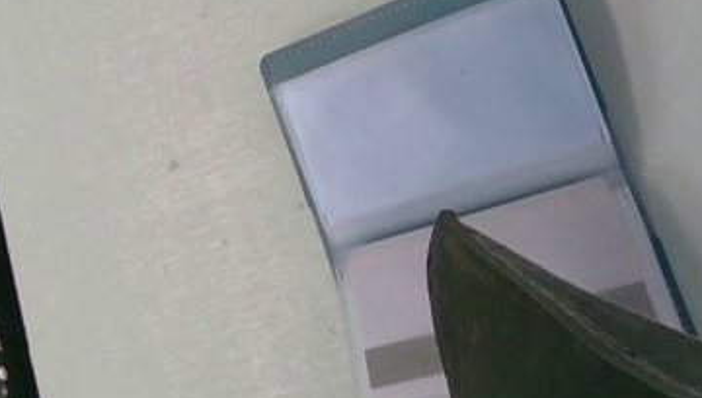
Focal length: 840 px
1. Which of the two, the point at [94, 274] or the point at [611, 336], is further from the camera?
The point at [94, 274]
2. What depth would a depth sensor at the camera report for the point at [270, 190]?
0.316 m
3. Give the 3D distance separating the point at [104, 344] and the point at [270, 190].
0.095 m
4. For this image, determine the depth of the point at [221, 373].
0.321 m
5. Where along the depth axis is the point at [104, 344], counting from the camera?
0.334 m
